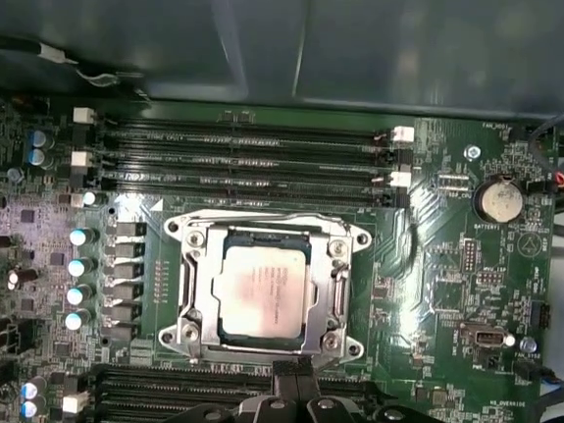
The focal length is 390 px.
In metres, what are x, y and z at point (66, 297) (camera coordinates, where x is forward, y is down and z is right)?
(0.191, 0.044, -0.109)

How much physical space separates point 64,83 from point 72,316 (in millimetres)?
111

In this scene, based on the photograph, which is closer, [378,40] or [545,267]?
[378,40]

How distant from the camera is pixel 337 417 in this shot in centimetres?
10.1

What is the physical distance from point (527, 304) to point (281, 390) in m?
0.142

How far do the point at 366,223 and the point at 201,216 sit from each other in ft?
0.268

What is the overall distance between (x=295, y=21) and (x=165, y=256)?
12.6cm

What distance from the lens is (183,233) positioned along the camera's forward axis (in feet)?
0.617

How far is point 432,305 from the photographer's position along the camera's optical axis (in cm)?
19.5

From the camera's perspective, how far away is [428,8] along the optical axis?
0.104 meters

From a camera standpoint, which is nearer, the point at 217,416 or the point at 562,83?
the point at 217,416

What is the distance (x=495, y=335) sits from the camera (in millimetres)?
184

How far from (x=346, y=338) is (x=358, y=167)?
0.277 feet

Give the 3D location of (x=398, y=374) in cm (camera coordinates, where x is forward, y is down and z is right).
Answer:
(19.4, 8.2, 5.9)

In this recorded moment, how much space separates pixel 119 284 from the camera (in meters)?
0.187

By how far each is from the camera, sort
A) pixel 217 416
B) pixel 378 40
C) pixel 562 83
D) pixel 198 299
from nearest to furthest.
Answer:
pixel 217 416 < pixel 378 40 < pixel 562 83 < pixel 198 299

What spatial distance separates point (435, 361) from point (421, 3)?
0.165m

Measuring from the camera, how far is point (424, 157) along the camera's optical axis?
0.196 meters

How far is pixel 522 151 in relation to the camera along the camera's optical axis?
0.648ft

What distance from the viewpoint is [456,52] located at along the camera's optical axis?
130mm

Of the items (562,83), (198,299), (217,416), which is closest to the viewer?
(217,416)

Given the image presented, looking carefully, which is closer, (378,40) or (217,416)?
(217,416)

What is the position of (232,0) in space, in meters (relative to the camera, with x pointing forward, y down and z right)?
(0.107, -0.057, -0.013)
